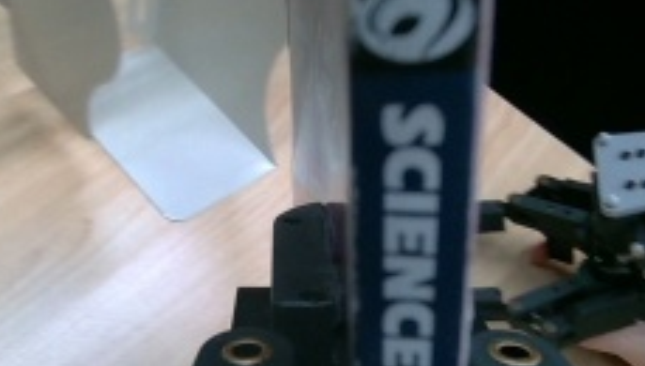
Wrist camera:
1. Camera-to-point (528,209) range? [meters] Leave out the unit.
0.381
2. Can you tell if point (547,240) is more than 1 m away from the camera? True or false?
False
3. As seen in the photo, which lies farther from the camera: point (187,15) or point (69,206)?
point (187,15)
